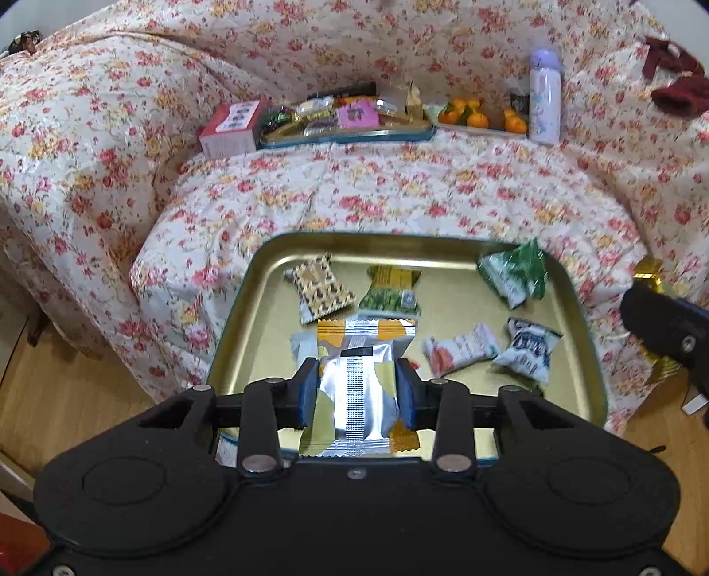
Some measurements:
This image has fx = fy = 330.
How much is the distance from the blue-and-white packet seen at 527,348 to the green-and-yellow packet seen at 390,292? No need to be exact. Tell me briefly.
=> roughly 125mm
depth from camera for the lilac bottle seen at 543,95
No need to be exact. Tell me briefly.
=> 463mm or so.
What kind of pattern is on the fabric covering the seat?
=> A floral print
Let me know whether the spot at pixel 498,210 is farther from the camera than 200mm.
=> Yes
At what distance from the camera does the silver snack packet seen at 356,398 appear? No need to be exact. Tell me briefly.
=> 126mm, roughly.
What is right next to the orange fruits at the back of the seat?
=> A pale purple bottle stands next to the orange fruits.
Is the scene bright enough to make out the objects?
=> Yes, the scene is brightly lit and the objects are easy to make out.
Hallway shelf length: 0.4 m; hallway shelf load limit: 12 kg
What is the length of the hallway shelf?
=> The hallway shelf is 0.4 m long.
